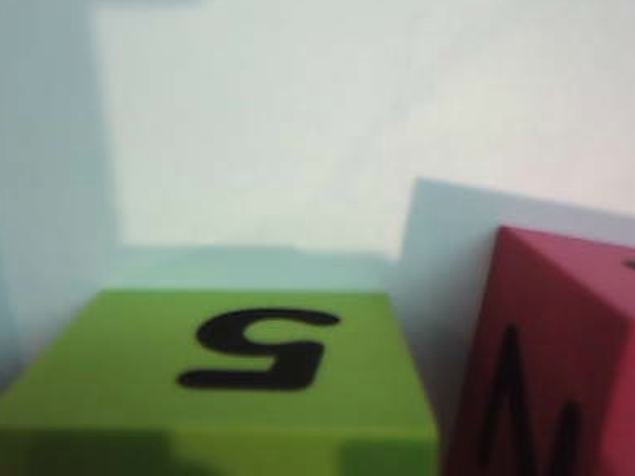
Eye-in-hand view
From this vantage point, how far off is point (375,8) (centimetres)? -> The depth is 12 cm.
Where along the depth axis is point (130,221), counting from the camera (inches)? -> 5 in from the camera.
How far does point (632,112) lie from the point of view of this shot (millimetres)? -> Approximately 123 mm.
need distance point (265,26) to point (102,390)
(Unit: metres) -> About 0.06 m apart.
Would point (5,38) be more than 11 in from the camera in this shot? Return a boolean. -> false
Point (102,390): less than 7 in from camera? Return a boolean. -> true
